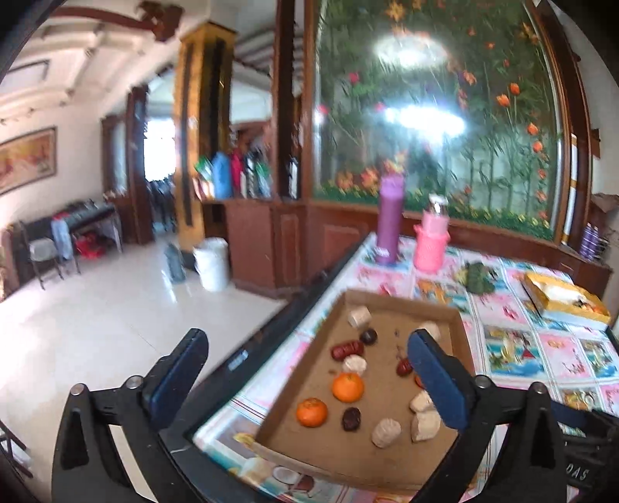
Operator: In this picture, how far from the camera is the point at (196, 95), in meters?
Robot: About 1.540 meters
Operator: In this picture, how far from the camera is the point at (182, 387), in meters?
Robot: About 0.072 meters
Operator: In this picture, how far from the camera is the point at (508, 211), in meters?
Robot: About 1.094 meters
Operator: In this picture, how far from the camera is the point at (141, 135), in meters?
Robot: About 2.497 meters
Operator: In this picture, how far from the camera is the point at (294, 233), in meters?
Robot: About 1.638 meters
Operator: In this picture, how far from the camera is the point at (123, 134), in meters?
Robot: About 2.472 meters
